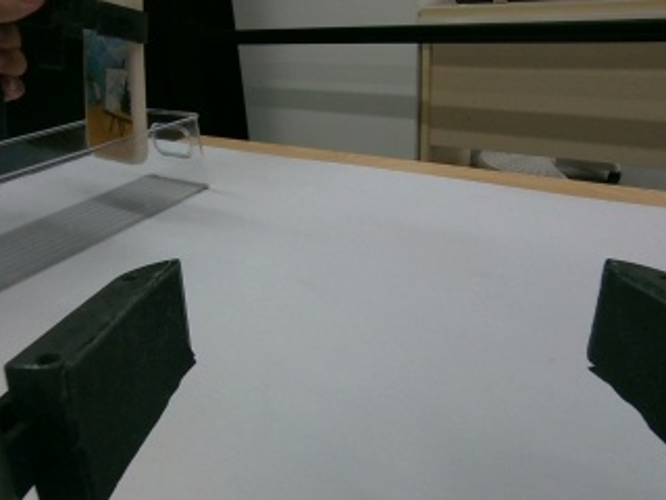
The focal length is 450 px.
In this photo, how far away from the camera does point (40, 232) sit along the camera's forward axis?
371 mm

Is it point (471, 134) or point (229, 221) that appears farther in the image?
point (471, 134)

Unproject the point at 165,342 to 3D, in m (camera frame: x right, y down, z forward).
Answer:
(-0.031, 0.017, 0.085)

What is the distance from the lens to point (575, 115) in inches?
50.33

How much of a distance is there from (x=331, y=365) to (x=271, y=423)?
0.043 metres

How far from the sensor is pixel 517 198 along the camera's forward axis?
386 millimetres

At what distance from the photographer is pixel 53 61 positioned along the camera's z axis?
335mm

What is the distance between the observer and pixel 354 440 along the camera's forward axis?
19.1cm

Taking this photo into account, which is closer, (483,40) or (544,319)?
(544,319)

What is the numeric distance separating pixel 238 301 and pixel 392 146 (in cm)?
138.7

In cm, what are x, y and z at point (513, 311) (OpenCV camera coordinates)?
(10.3, 3.5, 25.6)

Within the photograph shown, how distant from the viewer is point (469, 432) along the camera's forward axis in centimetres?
19.0

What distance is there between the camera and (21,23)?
31.6 cm

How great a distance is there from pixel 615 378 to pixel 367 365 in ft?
0.480

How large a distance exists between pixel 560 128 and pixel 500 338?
4.246 ft

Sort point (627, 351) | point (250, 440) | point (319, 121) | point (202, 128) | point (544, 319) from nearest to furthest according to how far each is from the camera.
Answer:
point (627, 351)
point (250, 440)
point (544, 319)
point (202, 128)
point (319, 121)

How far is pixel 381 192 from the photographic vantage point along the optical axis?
0.420 metres
